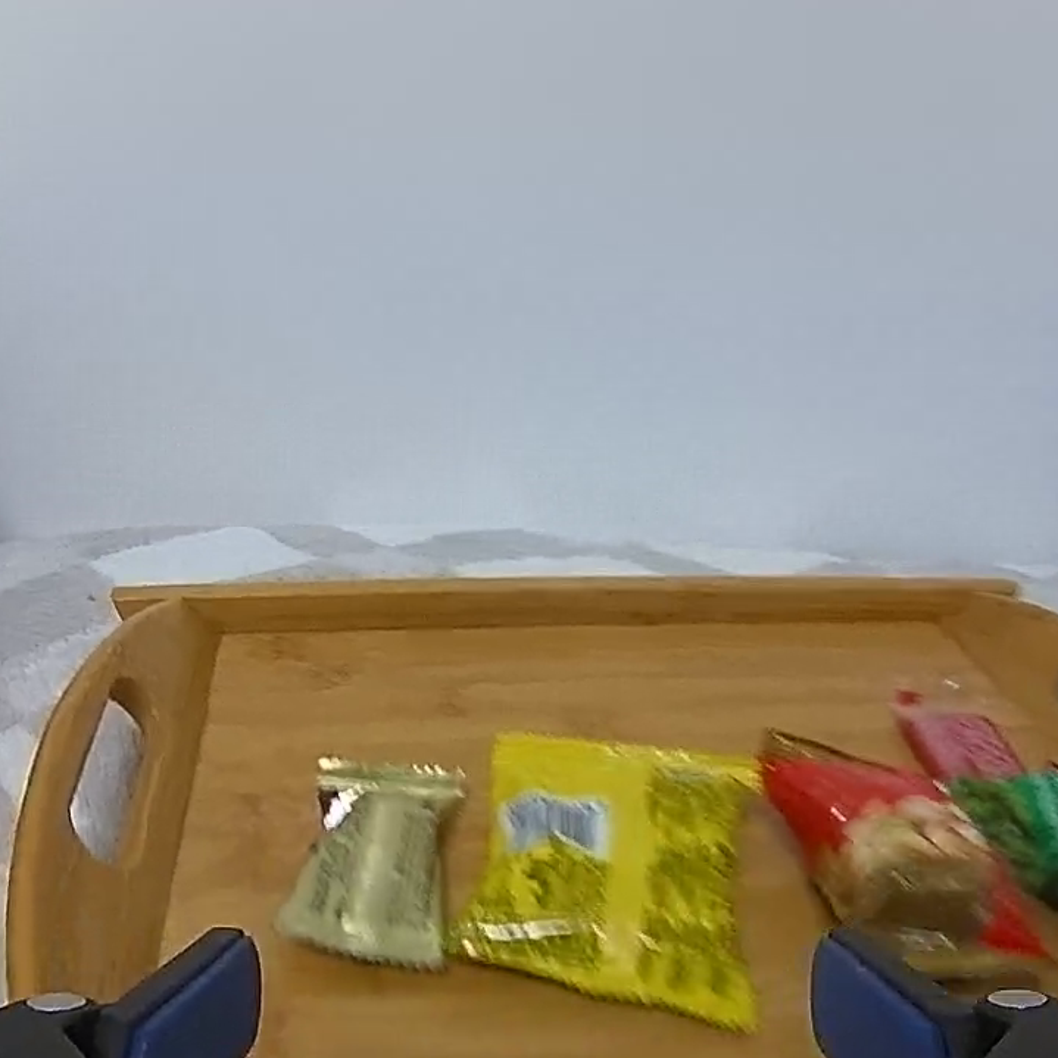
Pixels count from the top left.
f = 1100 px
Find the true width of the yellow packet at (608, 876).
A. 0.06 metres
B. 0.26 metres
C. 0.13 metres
A. 0.06 metres
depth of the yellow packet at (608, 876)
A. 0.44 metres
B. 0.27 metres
B. 0.27 metres
